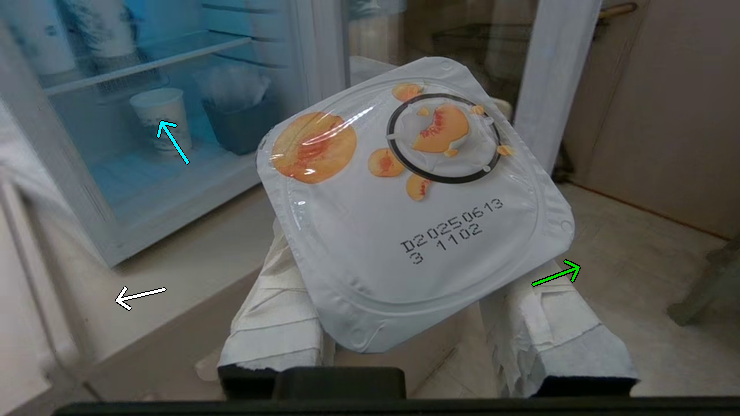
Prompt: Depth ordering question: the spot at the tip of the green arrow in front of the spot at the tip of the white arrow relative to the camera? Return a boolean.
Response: false

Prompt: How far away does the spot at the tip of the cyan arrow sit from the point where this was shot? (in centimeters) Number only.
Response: 56.1

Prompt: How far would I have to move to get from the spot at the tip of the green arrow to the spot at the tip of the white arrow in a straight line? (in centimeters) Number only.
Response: 154.6

